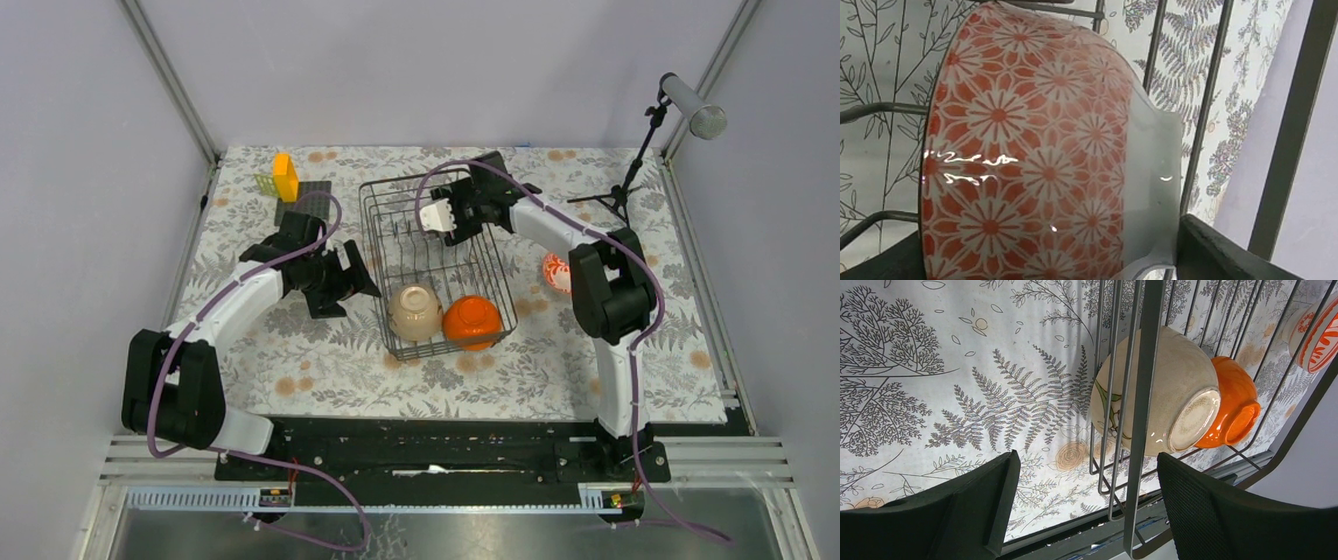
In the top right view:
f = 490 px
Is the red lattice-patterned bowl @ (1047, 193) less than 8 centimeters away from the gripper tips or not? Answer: yep
